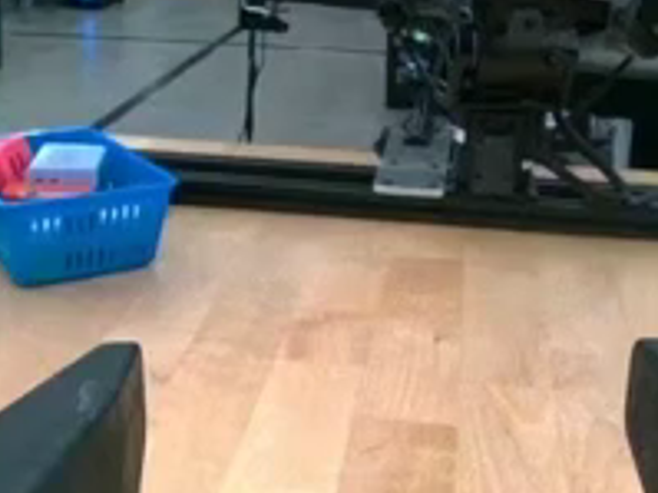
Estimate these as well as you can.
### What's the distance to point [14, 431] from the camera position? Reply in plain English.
I'd estimate 83 millimeters.

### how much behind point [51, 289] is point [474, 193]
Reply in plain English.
Estimated 139 millimeters.

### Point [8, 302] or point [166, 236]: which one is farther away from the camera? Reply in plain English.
The more distant is point [166, 236].

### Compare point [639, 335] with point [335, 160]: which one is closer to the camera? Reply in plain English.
Looks like point [639, 335].

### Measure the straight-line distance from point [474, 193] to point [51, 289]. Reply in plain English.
Around 310 millimeters.

